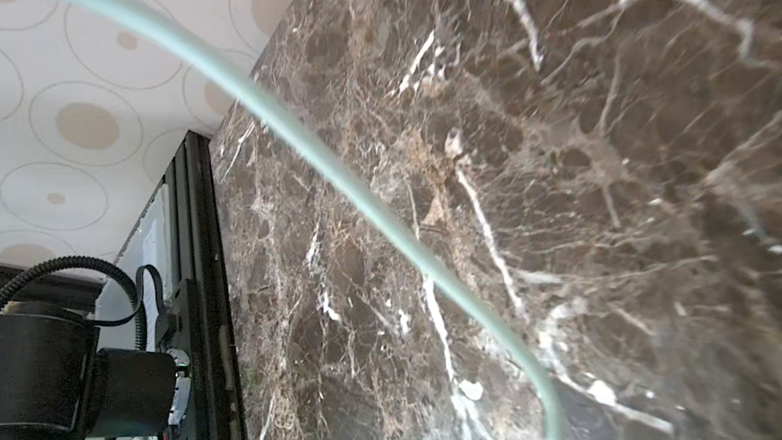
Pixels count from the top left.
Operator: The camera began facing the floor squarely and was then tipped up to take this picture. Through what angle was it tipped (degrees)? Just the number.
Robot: 51
